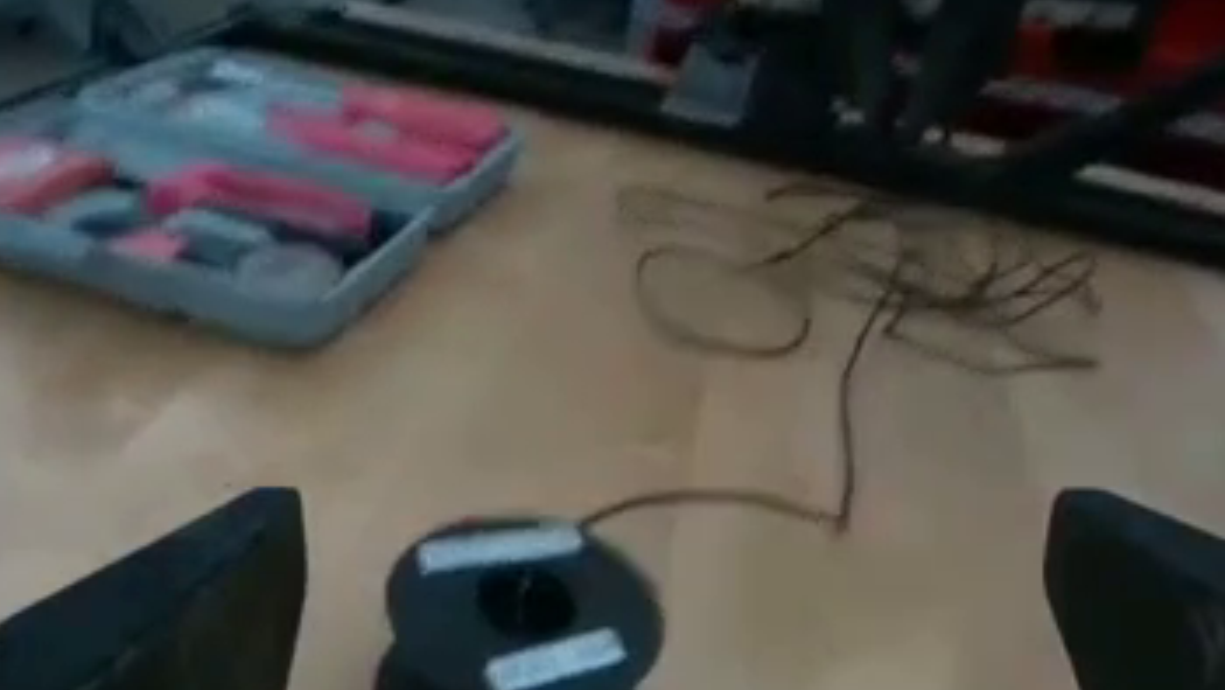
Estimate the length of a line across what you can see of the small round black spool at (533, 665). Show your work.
Actual size ≈ 5.6 cm
Edge pixels: (394, 648), (637, 679)
Size in the image = √((637 - 394)² + (679 - 648)²) = 245 px
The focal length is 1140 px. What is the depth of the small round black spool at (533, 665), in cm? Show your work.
Depth = focal length · actual size / size in the image = 1140 · 5.6 / 245 = 26.1 cm
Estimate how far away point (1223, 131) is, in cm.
170.9
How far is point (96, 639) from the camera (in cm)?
7.3
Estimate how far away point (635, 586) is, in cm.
28.8
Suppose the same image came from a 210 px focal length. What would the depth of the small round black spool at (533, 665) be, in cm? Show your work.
Depth = focal length · actual size / size in the image = 210 · 5.6 / 245 = 4.8 cm
